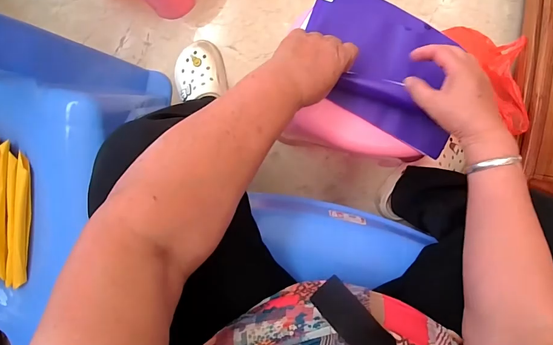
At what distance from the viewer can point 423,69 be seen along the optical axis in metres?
0.508

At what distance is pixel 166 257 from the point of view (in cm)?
27.4

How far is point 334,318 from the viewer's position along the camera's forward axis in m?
0.295

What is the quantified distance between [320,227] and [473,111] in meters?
0.260

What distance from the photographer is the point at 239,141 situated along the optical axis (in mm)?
328

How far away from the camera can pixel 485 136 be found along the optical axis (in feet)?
1.157

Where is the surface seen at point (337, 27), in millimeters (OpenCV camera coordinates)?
(85, -217, 523)

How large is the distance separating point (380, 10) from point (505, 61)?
366mm

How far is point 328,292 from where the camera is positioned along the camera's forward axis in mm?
297

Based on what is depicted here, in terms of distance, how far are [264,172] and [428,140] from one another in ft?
1.403

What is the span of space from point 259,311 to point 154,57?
76.1 cm

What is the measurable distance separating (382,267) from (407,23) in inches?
14.38

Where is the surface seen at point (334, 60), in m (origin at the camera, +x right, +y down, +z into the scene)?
(0.065, -0.131, 0.420)

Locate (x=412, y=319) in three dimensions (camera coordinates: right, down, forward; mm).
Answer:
(130, 150, 336)

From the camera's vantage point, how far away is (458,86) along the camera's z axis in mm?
371

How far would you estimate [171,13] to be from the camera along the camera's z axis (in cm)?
84.4

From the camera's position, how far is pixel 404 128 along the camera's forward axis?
0.524 m
